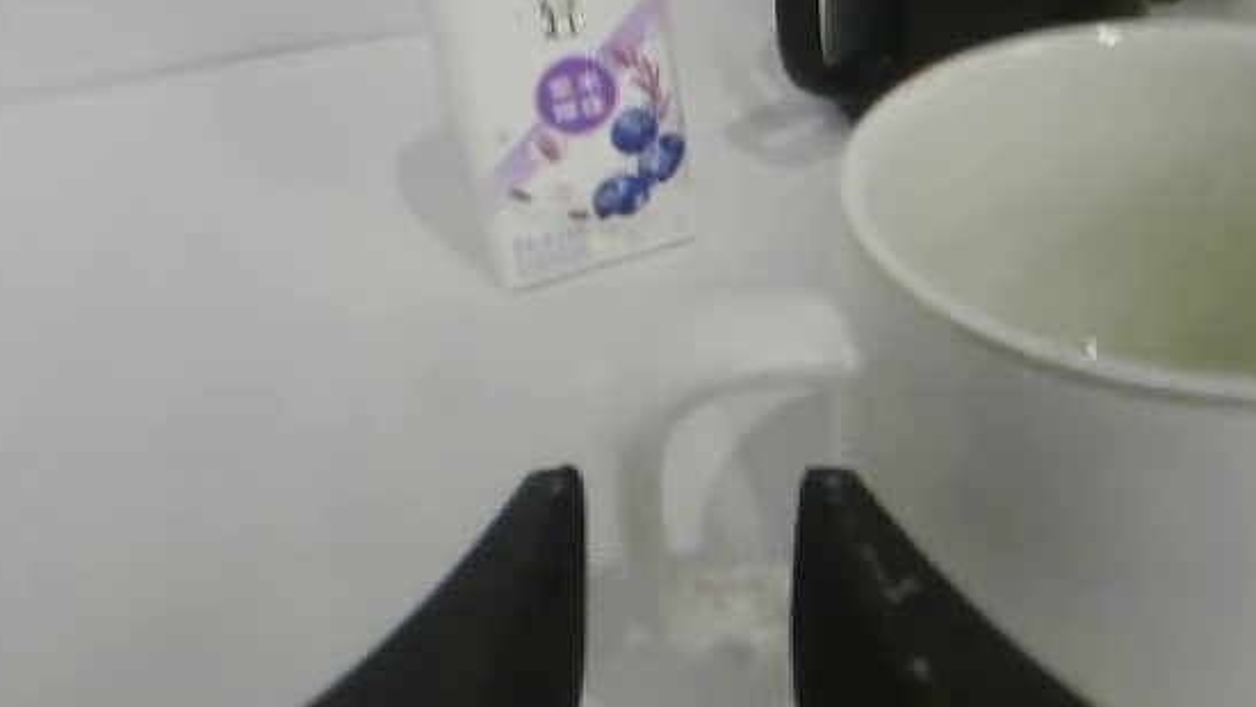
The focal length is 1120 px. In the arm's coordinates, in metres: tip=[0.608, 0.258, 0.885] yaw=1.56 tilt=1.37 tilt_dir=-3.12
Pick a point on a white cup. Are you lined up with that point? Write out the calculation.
White cup: pixel (1115, 496)
Going straight down, the gripper lands: below the picture
Offset right in the picture: about 0.041 m
Offset up in the picture: about -0.008 m (as if seen from straight overhead; perspective puts the point's pixel above the landing spot)
Picture right, in the arm's axes = (cos(yaw), sin(yaw)) = (cos(1.56), sin(1.56)) = (0.011, 1.000)
Picture up, in the arm's axes = (-sin(yaw), cos(yaw)) = (-1.000, 0.011)
Move = offset right * picture right + offset up * picture up = 0.041 * (0.011, 1.000) + (-0.008) * (-1.000, 0.011) = (0.008, 0.041) m
Goal = tip + move = (0.608, 0.258) + (0.008, 0.041) = (0.616, 0.299) m
Distance to move = sqrt(0.008^2 + 0.041^2) = 0.042 m
Lined up (within 0.02 m)? 0.042 >= 0.02, so no
